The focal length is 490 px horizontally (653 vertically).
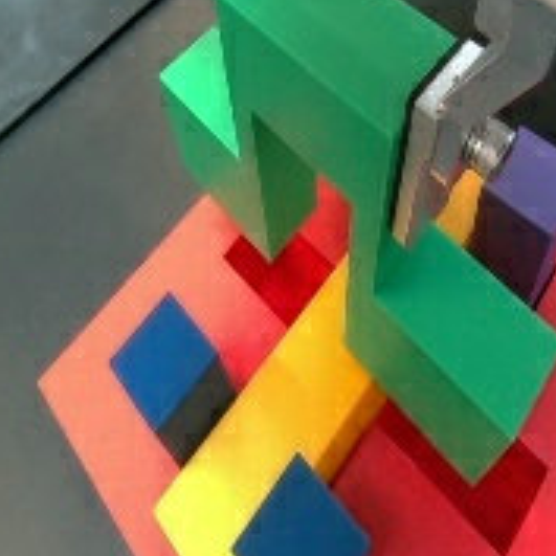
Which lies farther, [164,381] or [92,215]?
[92,215]

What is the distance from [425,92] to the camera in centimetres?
10.5

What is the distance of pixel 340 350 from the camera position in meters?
0.199

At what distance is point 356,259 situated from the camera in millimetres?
153

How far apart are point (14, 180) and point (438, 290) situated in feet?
1.162

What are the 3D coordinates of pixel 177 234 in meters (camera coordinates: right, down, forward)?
(-0.055, -0.019, 0.273)

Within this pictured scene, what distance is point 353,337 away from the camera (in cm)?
18.8

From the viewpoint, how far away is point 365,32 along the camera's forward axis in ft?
0.406

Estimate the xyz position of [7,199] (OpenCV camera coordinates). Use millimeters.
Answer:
(-207, -46, 383)

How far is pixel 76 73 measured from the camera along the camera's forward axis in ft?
1.423

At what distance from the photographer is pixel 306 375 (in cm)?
19.8

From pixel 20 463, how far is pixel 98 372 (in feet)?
0.294

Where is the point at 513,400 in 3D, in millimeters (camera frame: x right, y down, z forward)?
(69, 27, 142)

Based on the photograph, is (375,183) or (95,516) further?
(95,516)

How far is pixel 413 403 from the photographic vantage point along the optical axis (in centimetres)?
17.7

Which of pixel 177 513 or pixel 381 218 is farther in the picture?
pixel 177 513

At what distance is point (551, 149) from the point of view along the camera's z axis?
18.7 cm

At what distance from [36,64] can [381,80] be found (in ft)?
1.282

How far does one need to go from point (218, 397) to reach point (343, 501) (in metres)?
0.060

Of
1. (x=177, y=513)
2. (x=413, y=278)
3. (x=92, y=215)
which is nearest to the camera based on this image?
(x=413, y=278)

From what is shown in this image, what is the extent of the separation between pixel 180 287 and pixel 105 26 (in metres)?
0.269

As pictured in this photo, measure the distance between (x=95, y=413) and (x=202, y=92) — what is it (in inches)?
4.91

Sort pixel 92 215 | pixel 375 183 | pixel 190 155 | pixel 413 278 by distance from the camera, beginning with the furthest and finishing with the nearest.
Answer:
pixel 92 215, pixel 190 155, pixel 413 278, pixel 375 183
